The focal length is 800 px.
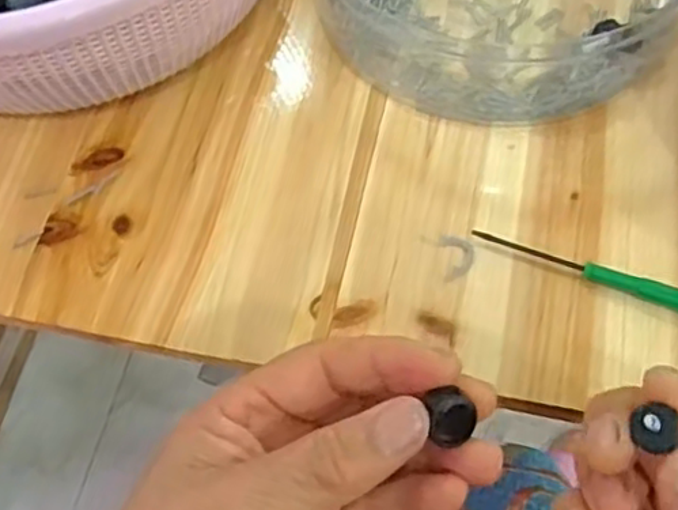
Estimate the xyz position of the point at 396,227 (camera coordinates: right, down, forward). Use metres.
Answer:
(0.026, -0.012, 0.360)

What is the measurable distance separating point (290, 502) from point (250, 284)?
144mm

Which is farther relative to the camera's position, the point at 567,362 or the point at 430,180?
the point at 430,180

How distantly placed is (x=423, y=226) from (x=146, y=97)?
159 millimetres

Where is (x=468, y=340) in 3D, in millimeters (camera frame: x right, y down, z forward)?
(54, 36, 333)

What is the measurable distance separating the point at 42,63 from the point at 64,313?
0.108m

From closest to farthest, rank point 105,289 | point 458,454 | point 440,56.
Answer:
point 458,454 < point 105,289 < point 440,56

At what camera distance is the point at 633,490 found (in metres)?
0.227

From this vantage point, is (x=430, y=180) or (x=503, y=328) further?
(x=430, y=180)

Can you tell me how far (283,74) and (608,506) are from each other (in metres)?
0.263

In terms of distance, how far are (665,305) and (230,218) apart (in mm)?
194

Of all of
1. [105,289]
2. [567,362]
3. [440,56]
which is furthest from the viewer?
[440,56]

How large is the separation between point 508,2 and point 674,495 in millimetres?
276

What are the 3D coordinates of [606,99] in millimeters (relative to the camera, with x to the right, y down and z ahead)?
(129, -74, 377)

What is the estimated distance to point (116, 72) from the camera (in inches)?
14.15

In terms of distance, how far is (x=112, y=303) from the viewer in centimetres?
35.6

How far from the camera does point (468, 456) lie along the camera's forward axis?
0.782 ft

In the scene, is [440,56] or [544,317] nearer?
[544,317]

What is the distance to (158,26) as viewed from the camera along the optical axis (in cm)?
34.0

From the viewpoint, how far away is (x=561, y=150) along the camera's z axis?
0.371m

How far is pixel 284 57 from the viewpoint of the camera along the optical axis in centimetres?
41.0

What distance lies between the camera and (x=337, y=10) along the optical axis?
41.7 centimetres

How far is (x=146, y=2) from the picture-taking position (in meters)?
0.306
